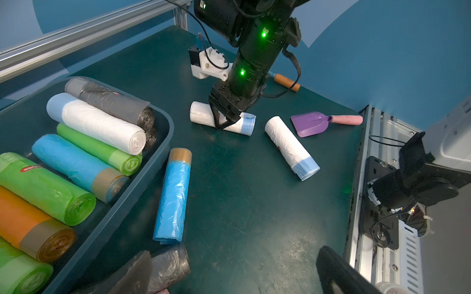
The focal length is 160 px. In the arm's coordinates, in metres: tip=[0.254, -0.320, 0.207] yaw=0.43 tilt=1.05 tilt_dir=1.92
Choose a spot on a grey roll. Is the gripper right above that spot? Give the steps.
Grey roll: pixel (170, 264)
Going straight down, the gripper lands at: (214, 265)
Gap right in the image ≈ -0.059 m
Gap up in the image ≈ -0.001 m
Image right, in the arm's axes = (cos(yaw), sin(yaw)) = (cos(0.43), sin(0.43)) = (0.909, 0.417)
Image up, in the arm's axes = (-sin(yaw), cos(yaw)) = (-0.417, 0.909)
Move = gap right × image right + gap up × image up = -0.059 × (0.909, 0.417) + (-0.001) × (-0.417, 0.909) = (-0.053, -0.026) m
Target = tip + move = (0.254, -0.320) + (-0.053, -0.026) = (0.201, -0.346) m
Length of the move = √((-0.053)² + (-0.026)²) = 0.059 m
Lined up (within 0.02 m)? 0.059 ≥ 0.02, so no
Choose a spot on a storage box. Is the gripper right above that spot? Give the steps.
Storage box: pixel (152, 165)
Going straight down, the gripper lands at: (214, 265)
Gap right in the image ≈ -0.104 m
Gap up in the image ≈ 0.118 m
Image right, in the arm's axes = (cos(yaw), sin(yaw)) = (cos(0.43), sin(0.43)) = (0.909, 0.417)
Image up, in the arm's axes = (-sin(yaw), cos(yaw)) = (-0.417, 0.909)
Move = gap right × image right + gap up × image up = -0.104 × (0.909, 0.417) + 0.118 × (-0.417, 0.909) = (-0.144, 0.064) m
Target = tip + move = (0.254, -0.320) + (-0.144, 0.064) = (0.110, -0.256) m
Length of the move = √((-0.144)² + 0.064²) = 0.158 m
Lined up (within 0.02 m)? 0.158 ≥ 0.02, so no
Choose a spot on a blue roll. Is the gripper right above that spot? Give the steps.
Blue roll: pixel (174, 193)
Going straight down, the gripper lands at: (214, 265)
Gap right in the image ≈ -0.071 m
Gap up in the image ≈ 0.088 m
Image right, in the arm's axes = (cos(yaw), sin(yaw)) = (cos(0.43), sin(0.43)) = (0.909, 0.417)
Image up, in the arm's axes = (-sin(yaw), cos(yaw)) = (-0.417, 0.909)
Move = gap right × image right + gap up × image up = -0.071 × (0.909, 0.417) + 0.088 × (-0.417, 0.909) = (-0.101, 0.050) m
Target = tip + move = (0.254, -0.320) + (-0.101, 0.050) = (0.153, -0.270) m
Length of the move = √((-0.101)² + 0.050²) = 0.113 m
Lined up (within 0.02 m)? 0.113 ≥ 0.02, so no
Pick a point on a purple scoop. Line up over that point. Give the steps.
Purple scoop: pixel (309, 124)
Going straight down, the gripper lands at: (214, 265)
Gap right in the image ≈ 0.222 m
Gap up in the image ≈ 0.285 m
Image right, in the arm's axes = (cos(yaw), sin(yaw)) = (cos(0.43), sin(0.43)) = (0.909, 0.417)
Image up, in the arm's axes = (-sin(yaw), cos(yaw)) = (-0.417, 0.909)
Move = gap right × image right + gap up × image up = 0.222 × (0.909, 0.417) + 0.285 × (-0.417, 0.909) = (0.083, 0.352) m
Target = tip + move = (0.254, -0.320) + (0.083, 0.352) = (0.337, 0.032) m
Length of the move = √(0.083² + 0.352²) = 0.362 m
Lined up before moving (within 0.02 m)? 0.362 ≥ 0.02, so no
